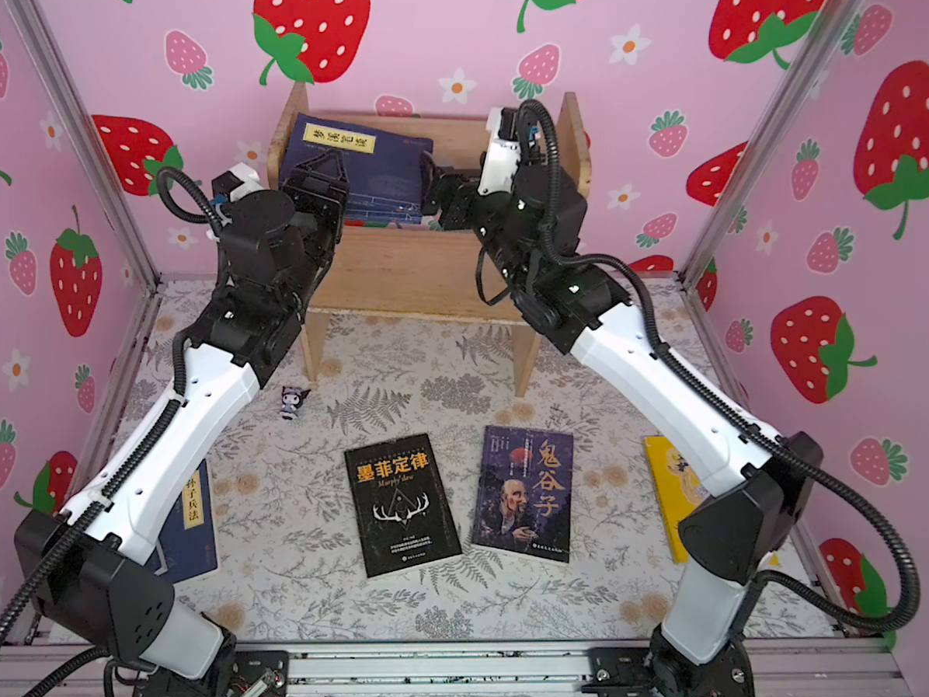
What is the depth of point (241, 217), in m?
0.508
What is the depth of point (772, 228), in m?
1.028
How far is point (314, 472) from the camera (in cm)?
95.2
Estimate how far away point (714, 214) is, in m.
1.156
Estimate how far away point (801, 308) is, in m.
0.942
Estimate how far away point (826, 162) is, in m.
0.905
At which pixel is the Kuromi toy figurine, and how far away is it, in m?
(291, 398), 1.011 m
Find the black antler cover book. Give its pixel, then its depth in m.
(405, 520), 0.884 m
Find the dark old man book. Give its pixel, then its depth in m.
(524, 493), 0.912 m
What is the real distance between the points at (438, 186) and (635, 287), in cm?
23.2
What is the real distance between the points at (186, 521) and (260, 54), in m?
0.753
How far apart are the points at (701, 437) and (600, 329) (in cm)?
12.3
